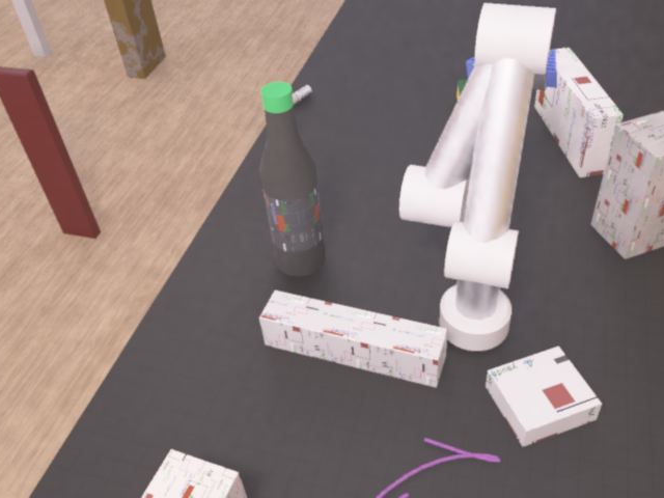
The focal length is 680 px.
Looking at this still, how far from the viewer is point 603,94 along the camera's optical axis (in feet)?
2.852

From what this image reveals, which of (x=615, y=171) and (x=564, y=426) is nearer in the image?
(x=564, y=426)

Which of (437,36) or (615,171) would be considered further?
(437,36)

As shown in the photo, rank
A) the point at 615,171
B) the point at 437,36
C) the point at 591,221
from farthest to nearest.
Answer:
1. the point at 437,36
2. the point at 591,221
3. the point at 615,171

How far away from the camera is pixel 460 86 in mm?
1029

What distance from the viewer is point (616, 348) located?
0.696 meters

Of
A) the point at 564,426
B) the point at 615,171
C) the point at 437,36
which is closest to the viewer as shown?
the point at 564,426

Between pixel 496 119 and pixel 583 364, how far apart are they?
0.268 m

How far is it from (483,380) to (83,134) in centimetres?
231.9

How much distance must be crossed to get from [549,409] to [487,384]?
0.068m

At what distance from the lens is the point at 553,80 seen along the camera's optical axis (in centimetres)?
76.2

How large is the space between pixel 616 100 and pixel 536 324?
47.6cm

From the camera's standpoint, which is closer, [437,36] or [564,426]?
[564,426]

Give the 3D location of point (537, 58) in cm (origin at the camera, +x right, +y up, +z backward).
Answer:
(17.5, 16.2, -57.7)

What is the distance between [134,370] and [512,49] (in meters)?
0.489

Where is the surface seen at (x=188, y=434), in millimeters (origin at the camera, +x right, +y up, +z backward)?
(-138, -179, -661)

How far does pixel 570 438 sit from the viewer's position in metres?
0.627

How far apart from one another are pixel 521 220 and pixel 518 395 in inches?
11.09

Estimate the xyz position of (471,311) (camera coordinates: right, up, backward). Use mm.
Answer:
(141, -63, -685)

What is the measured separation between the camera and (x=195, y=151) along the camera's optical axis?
2.499 meters

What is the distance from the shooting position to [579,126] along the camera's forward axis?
0.876 m

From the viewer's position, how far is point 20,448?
1653 mm

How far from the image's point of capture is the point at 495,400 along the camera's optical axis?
659 millimetres
